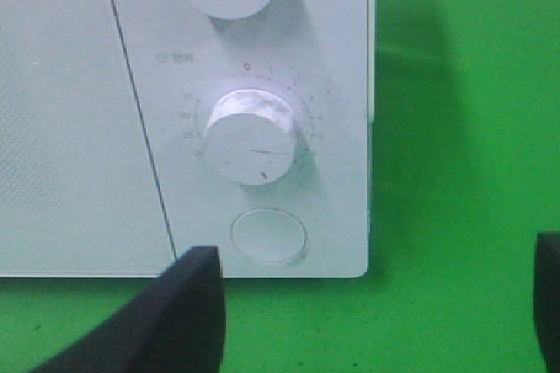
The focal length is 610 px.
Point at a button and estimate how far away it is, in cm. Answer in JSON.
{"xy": [270, 235], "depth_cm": 28.7}
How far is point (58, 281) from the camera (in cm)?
32.2
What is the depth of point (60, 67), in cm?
24.1
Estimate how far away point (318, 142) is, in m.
0.259
